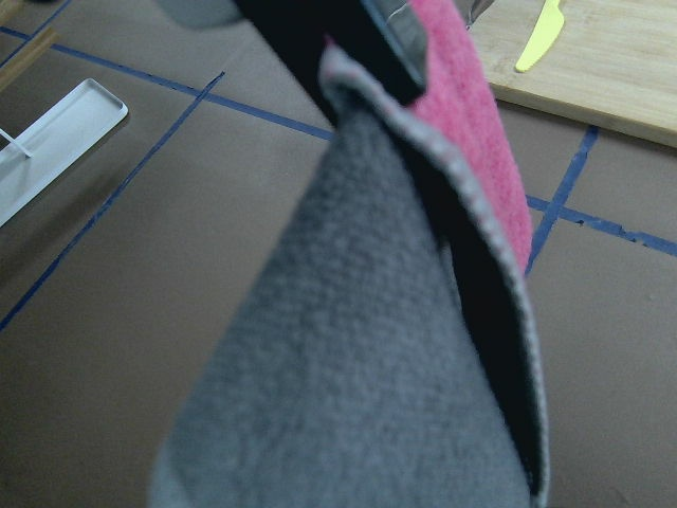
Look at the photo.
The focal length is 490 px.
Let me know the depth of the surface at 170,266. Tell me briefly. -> Looks like 0.449 metres.
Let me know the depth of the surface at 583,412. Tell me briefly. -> Looks like 0.300 metres.
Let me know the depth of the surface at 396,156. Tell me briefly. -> Looks like 0.093 metres.
